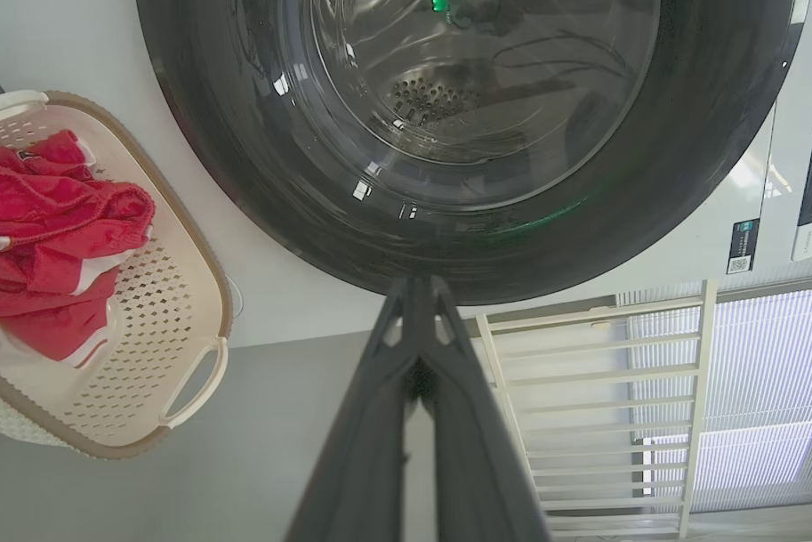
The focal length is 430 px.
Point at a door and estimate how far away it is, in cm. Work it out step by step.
Location: (703, 173)
Opposite edges: (169, 106), (771, 106)
Size in the image = 771 − 169 = 602 px
Physical size ≈ 46.0 cm
Depth = focal length × physical size / size in the image = 430 × 46.0 / 602 = 32.9 cm
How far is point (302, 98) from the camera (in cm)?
38.9
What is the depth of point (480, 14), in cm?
36.3
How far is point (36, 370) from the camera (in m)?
0.37
